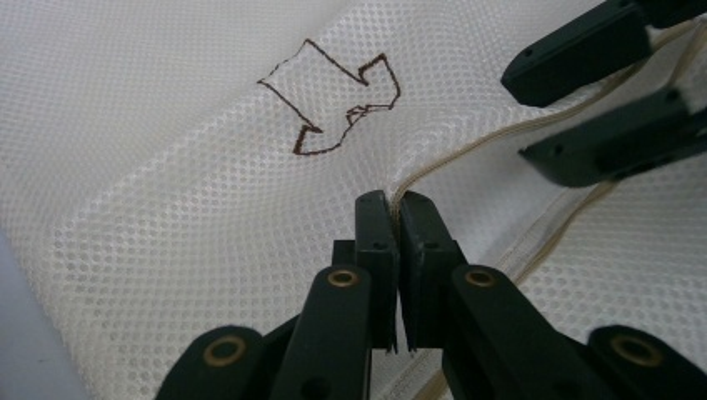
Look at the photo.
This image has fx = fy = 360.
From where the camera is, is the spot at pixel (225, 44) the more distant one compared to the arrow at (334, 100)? Yes
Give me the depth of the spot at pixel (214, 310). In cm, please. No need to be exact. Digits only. 13
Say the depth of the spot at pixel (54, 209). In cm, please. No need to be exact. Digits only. 15
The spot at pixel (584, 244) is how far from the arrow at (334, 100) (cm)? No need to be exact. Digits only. 11
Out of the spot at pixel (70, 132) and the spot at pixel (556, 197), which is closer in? spot at pixel (556, 197)
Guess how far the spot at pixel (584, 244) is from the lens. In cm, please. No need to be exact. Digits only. 12
